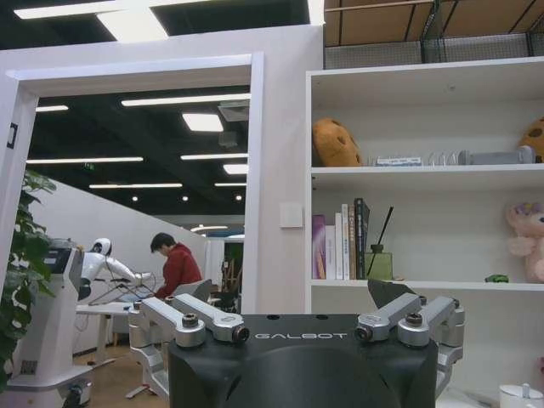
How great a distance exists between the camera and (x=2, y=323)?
1.56 m

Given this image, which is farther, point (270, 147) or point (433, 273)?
point (270, 147)

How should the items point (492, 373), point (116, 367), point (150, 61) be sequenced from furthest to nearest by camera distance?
1. point (116, 367)
2. point (150, 61)
3. point (492, 373)

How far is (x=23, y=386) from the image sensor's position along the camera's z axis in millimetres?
2406

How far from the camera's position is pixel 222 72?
148.3cm

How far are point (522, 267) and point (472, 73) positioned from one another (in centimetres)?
67.5

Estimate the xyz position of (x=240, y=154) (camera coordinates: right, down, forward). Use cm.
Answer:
(-57.7, -97.9, 602.0)

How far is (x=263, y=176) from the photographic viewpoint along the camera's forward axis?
1.34 meters

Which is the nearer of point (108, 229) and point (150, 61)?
point (150, 61)

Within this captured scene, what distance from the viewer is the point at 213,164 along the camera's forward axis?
21.661ft

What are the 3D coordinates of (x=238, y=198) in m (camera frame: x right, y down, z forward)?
(-0.679, -0.200, 6.563)

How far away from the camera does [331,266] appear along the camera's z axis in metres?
1.04

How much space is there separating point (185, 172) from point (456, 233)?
570.3 cm

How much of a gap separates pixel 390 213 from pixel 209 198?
6.01 meters

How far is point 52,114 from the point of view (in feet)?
16.25

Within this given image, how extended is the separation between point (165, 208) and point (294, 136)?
250.83 inches

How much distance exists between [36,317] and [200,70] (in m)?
2.27

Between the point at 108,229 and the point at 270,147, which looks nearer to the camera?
the point at 270,147

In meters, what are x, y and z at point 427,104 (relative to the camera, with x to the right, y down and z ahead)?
(0.592, -0.402, 1.277)

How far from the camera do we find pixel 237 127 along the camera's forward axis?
5741 millimetres

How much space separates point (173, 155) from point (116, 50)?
5.00m

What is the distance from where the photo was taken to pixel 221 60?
1.45 metres

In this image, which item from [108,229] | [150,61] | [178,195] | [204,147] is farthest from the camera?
[178,195]
